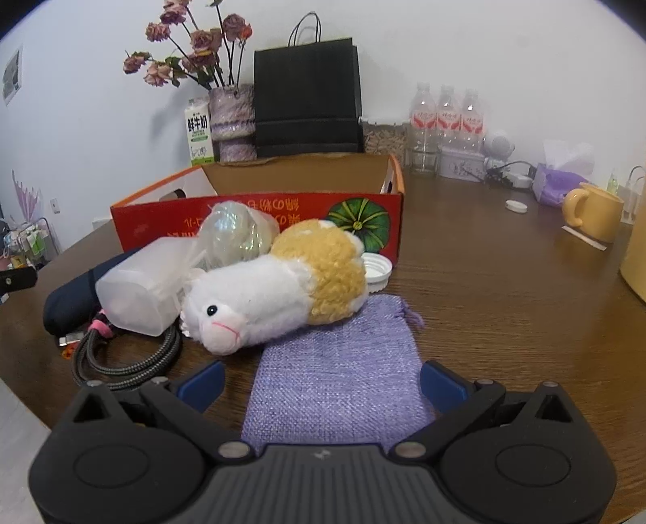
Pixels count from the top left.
I wonder if the translucent container @ (141, 290) is further away from the camera than the dark wooden table @ (485, 282).
Answer: no
Which is closer to the camera if you compare the open red box @ (303, 209) and the plush toy @ (275, 290)?
Answer: the plush toy
Depth reading at the purple pouch @ (339, 371)? Round it. Say it as you would aloud.
Answer: seventeen centimetres
